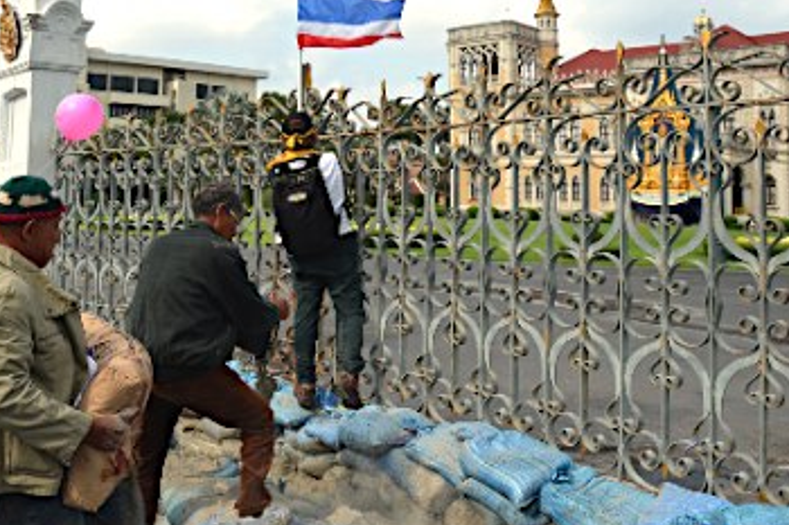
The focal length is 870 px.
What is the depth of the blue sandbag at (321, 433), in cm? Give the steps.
Endpoints: (300, 430), (339, 430)
Physical size ≈ 22.7 cm
Size in pixels = 339 − 300 = 39 px
Distance from the camera = focal length × physical size ÷ size in pixels = 870 × 22.7 ÷ 39 = 506.4 cm
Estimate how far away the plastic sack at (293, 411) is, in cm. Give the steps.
Endpoints: (274, 392), (302, 424)
Physical size ≈ 26.3 cm
Size in pixels = √((302 − 274)² + (424 − 392)²) = 43 px
Distance from the camera = focal length × physical size ÷ size in pixels = 870 × 26.3 ÷ 43 = 532.1 cm
